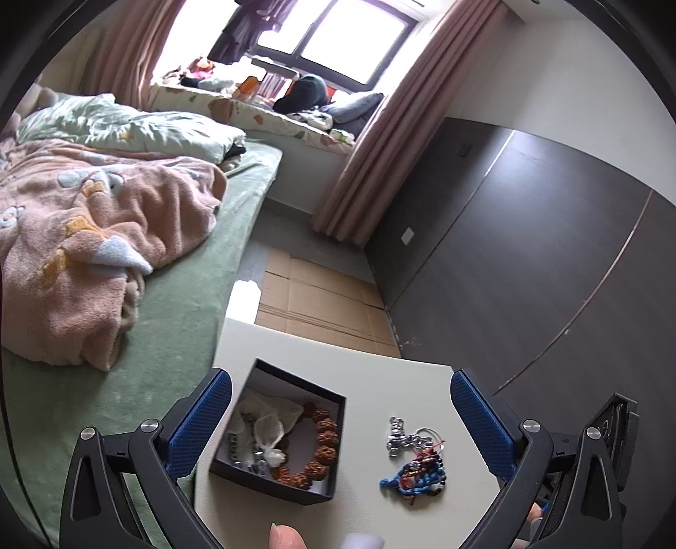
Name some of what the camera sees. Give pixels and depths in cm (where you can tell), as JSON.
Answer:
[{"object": "black open box", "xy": [279, 439], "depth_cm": 20.6}, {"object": "brown bead bracelet", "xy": [325, 444]}, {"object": "pink blanket", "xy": [93, 237]}, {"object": "green sheet", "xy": [169, 330], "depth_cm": 26.6}, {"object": "ring", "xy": [442, 438]}, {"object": "dark wall panel", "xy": [528, 262], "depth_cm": 70.0}]

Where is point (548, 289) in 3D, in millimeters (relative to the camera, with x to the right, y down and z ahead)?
(637, -13, 608)

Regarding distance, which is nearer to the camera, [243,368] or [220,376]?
[220,376]

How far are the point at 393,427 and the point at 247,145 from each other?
1350 millimetres

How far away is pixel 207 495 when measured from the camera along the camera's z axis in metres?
0.156

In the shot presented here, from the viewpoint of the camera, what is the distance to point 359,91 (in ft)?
6.317

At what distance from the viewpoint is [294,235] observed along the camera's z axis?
159.0cm

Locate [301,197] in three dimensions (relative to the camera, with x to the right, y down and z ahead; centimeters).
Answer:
(-26.6, -65.4, 166.9)

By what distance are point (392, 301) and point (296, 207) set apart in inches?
36.46

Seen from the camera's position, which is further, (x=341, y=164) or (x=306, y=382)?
(x=341, y=164)

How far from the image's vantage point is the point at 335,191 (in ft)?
4.946

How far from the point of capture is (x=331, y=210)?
1.595 metres

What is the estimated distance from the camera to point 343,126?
60.15 inches

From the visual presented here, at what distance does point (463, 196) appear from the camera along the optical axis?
1083 millimetres

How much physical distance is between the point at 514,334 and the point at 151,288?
0.917 metres

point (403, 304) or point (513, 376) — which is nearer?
point (513, 376)

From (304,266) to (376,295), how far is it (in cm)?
44.9

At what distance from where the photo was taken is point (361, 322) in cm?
125.1
